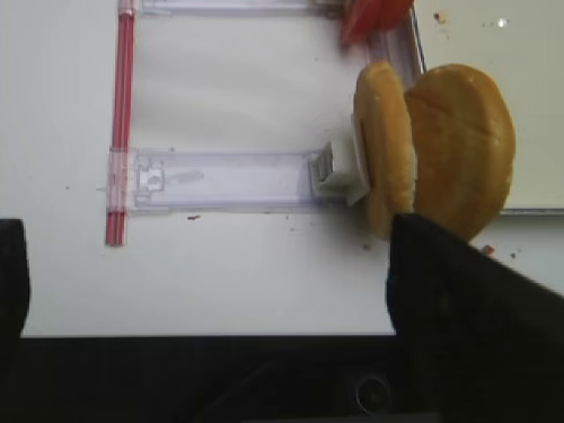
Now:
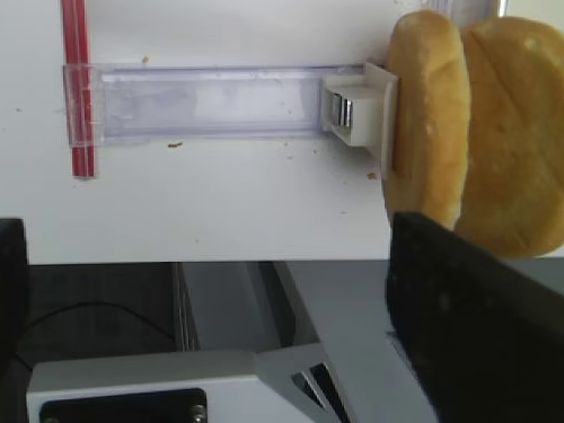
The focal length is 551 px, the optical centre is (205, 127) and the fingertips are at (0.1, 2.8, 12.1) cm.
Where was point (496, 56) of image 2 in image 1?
[423, 92]
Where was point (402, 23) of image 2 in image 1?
[358, 77]
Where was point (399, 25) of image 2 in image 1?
[357, 80]
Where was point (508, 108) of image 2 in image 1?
[439, 115]
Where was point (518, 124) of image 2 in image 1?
[447, 119]
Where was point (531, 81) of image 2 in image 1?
[448, 89]
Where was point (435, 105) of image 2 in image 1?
[383, 99]
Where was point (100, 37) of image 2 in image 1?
[140, 133]
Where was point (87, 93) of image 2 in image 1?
[125, 167]
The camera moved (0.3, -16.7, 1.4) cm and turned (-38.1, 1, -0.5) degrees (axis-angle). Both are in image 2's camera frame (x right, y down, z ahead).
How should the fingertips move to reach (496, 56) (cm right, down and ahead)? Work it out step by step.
Same point in image 1: (423, 92)
Lens distortion: small
With the camera's turn undone = (423, 92) rotated by (38.1, -1, 0.5) degrees = (485, -359)
Parallax in y = -359 - 56 = -415 px
Pixels from centre = -359 - 127 = -486 px
Depth = (focal length * move down - pixels from centre * move ahead) / parallax = (551 * (-16.7) - (-486) * 1.4) / (-415) = (-9201.7 - (-680.4)) / (-415) = -8521.3 / (-415) = 20.5 cm
Right of the camera = (x - centre x) * depth / focal length = (496 - 205) * 20.5 / 551 = 10.8 cm
Down from the camera = (y - centre y) * depth / focal length = (56 - 127) * 20.5 / 551 = -2.6 cm
From the fingertips = (right, down, depth) - fingertips = (10.8, -2.6, 20.5) - (0.1, 2.8, 12.1) = (10.7, -5.4, 8.4) cm
Between the fingers? no
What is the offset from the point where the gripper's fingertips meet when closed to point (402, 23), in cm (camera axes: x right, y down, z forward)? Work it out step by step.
Same point in image 1: (358, 77)
Lens distortion: small
With the camera's turn undone = (358, 77) rotated by (38.1, -1, 0.5) degrees = (404, -388)
Parallax in y = -388 - 23 = -411 px
Pixels from centre = -388 - 127 = -515 px
Depth = (focal length * move down - pixels from centre * move ahead) / parallax = (551 * (-16.7) - (-515) * 1.4) / (-411) = (-9201.7 - (-721)) / (-411) = -8480.7 / (-411) = 20.6 cm
Right of the camera = (x - centre x) * depth / focal length = (402 - 205) * 20.6 / 551 = 7.4 cm
Down from the camera = (y - centre y) * depth / focal length = (23 - 127) * 20.6 / 551 = -3.9 cm
From the fingertips = (right, down, depth) - fingertips = (7.4, -3.9, 20.6) - (0.1, 2.8, 12.1) = (7.3, -6.7, 8.5) cm
Between the fingers? no
